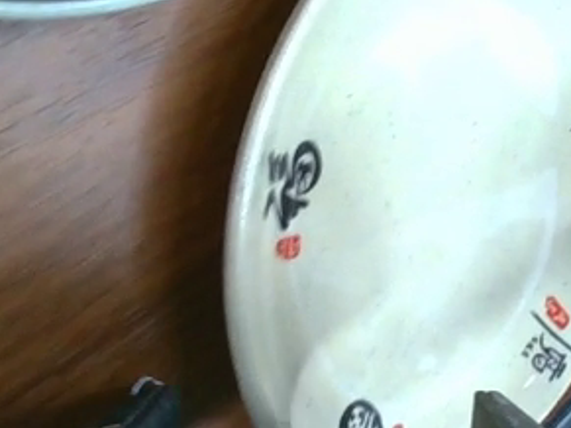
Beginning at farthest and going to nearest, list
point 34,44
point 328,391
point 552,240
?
point 552,240, point 328,391, point 34,44

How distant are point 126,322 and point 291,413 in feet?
0.130

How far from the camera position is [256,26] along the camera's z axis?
0.146 m

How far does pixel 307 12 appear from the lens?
128mm

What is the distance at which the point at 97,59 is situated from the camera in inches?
5.06

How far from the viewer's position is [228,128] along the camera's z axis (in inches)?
5.79

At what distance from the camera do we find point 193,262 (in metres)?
0.149

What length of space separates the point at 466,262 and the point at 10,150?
123 millimetres

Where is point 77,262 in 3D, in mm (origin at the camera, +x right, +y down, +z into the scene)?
(-35, 8, 134)

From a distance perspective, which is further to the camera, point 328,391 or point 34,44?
point 328,391

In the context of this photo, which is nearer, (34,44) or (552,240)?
(34,44)

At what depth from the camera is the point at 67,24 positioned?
125mm

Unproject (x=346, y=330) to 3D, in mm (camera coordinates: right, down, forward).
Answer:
(15, 28, 179)

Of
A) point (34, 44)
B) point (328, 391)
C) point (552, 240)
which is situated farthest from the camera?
point (552, 240)

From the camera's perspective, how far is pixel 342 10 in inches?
5.72

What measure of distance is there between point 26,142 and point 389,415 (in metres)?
0.111

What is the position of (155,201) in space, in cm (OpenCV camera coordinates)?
(-2.3, -0.2, 14.1)

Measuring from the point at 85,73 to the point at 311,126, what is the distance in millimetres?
46

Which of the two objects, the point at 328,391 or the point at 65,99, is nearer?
the point at 65,99

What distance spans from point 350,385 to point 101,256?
7.2 centimetres

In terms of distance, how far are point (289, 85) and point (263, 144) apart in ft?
0.039

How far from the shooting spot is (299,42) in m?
0.129

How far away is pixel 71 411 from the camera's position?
140 millimetres
